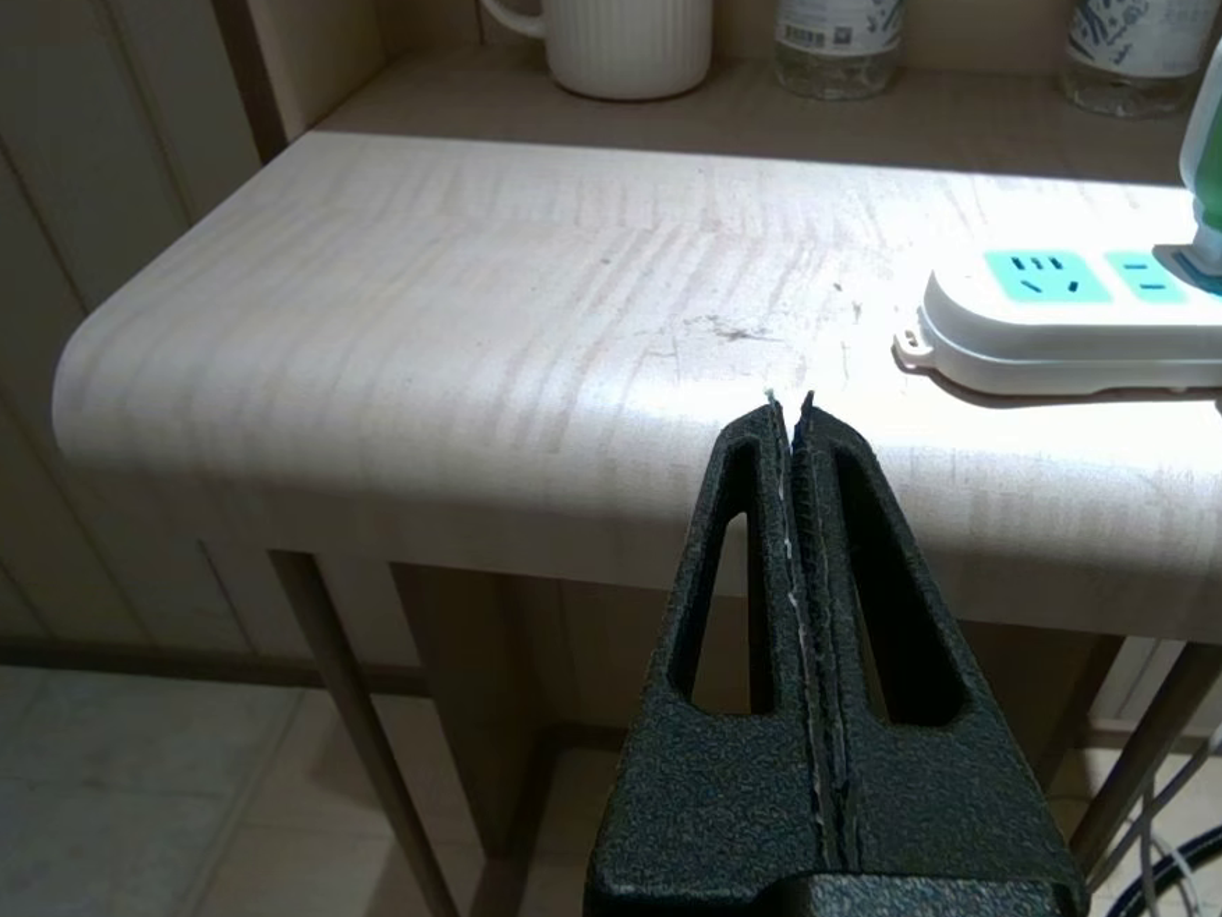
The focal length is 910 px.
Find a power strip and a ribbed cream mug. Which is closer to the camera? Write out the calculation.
Power strip: at (1044, 321), depth ≈ 27.3 cm
Ribbed cream mug: at (623, 24), depth ≈ 45.8 cm
Comparison: 27.3 < 45.8
Closer to the camera: power strip
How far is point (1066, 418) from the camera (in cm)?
28.4
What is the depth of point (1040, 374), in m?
0.281
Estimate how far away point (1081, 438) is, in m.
0.279
